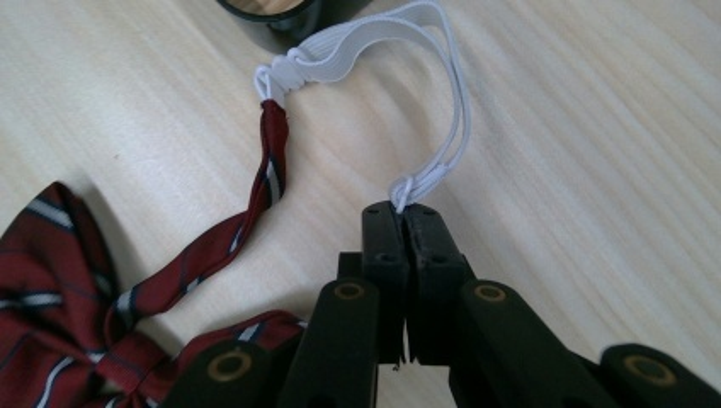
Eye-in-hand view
Prompt: Please determine how far apart the spot at <344, 89> and the spot at <73, 218> are.
a) 2.2cm
b) 4.9cm
c) 1.0cm
d) 10.7cm
Response: d)

Prompt: Along the viewing direction, how far away is the spot at <28, 133>?
a) 13.7cm
b) 25.2cm
c) 84.7cm
d) 46.2cm
Response: a)

Prompt: What's the z-distance of the spot at <31, 340> from the camera?
a) 12.8cm
b) 25.8cm
Response: a)

Prompt: Guess how far the spot at <584, 82> is from the lens.
a) 53.9cm
b) 26.7cm
c) 13.2cm
Response: c)

Prompt: Does the spot at <499, 90> fall at a range of less than 6cm from the camera?
a) No
b) Yes
Response: a)

